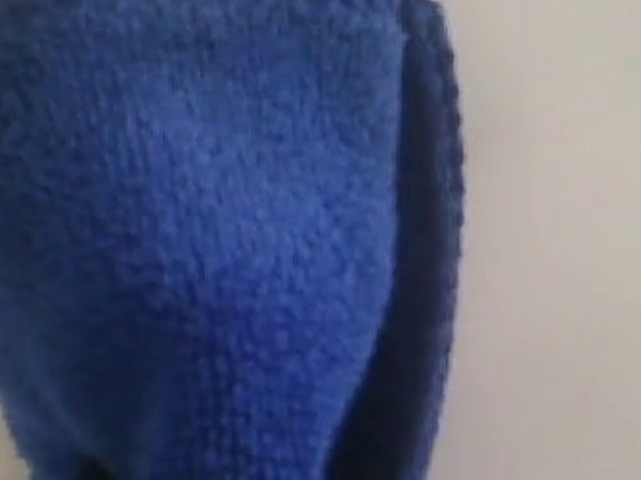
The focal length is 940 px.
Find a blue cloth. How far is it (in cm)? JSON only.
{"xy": [165, 184], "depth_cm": 9.0}
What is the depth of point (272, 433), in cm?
9.2
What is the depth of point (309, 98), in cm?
9.5
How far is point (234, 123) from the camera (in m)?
0.092
